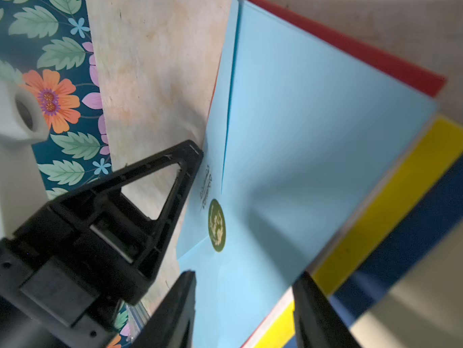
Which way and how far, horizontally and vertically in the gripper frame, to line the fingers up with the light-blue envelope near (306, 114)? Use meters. Right by 0.026 m, up by 0.061 m
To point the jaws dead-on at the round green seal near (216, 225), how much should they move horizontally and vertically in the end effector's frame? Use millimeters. Left by 15 mm, down by 27 mm
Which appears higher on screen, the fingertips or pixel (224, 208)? Pixel (224, 208)
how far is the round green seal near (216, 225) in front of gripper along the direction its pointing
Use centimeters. 6.1 cm
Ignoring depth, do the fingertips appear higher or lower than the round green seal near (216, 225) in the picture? Lower
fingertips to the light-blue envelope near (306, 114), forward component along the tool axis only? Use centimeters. 2.4 cm
